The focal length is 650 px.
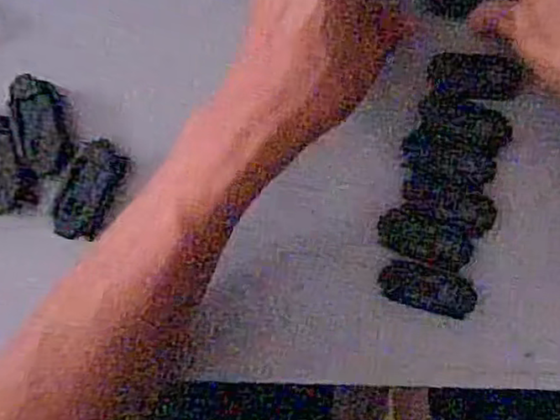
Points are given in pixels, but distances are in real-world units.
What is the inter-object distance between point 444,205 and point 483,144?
0.126ft

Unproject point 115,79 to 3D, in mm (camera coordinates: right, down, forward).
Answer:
(-80, -67, 361)

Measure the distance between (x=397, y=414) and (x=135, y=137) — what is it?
0.199 m

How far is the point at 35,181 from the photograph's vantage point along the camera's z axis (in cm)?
35.6

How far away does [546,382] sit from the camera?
12.76 inches

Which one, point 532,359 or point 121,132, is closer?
point 532,359

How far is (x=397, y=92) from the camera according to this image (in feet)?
1.083

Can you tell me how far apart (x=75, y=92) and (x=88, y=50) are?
23 mm

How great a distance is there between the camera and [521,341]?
1.080 feet

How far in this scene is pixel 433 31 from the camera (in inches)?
12.75

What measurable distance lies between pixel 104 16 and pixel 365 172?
0.520 ft

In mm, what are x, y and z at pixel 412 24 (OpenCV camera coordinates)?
(68, -93, 321)

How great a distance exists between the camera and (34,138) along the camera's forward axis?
0.357m

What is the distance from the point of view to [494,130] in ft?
1.076

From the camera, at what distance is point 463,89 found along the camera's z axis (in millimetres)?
328

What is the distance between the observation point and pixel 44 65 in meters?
0.363

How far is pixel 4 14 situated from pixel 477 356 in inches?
11.90

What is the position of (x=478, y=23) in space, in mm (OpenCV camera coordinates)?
(103, -97, 324)

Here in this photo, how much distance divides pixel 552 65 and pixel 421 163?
8.5cm
